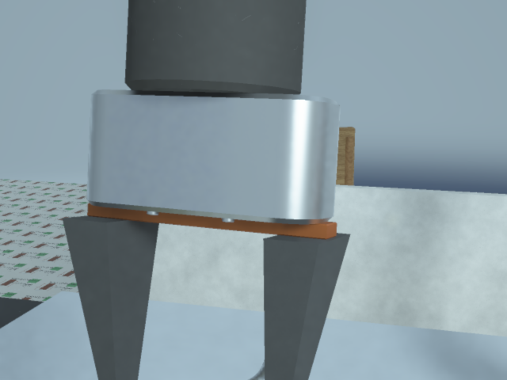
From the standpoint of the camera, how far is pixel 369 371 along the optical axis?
3.316 feet

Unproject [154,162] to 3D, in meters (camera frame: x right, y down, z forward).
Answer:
(-0.040, -0.011, 0.308)

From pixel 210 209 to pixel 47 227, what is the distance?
14.868 feet

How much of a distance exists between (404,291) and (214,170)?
3.788 feet

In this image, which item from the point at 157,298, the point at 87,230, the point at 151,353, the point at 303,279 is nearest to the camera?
the point at 303,279

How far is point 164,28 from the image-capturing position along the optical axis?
28.7 centimetres

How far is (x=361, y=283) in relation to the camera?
55.81 inches

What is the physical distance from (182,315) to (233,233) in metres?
0.29

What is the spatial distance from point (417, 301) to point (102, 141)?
115.9 centimetres

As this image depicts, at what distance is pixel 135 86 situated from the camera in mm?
304

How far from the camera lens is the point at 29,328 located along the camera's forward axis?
3.789 feet

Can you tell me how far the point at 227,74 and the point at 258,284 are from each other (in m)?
1.21

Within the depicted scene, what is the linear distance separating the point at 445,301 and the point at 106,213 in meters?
1.14

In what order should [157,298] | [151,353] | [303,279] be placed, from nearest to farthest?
[303,279] < [151,353] < [157,298]

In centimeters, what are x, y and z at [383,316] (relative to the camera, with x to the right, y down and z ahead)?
(24.0, 23.4, 141.8)

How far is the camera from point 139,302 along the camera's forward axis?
0.34 m

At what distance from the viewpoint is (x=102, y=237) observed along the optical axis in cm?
31.8

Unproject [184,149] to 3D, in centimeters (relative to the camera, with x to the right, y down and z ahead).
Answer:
(-2.7, -1.6, 30.2)

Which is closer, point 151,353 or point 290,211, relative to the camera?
point 290,211

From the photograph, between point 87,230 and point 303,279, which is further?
point 87,230

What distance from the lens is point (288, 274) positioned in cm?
28.8

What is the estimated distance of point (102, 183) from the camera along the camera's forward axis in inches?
12.49

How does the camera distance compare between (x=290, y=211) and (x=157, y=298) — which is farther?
(x=157, y=298)
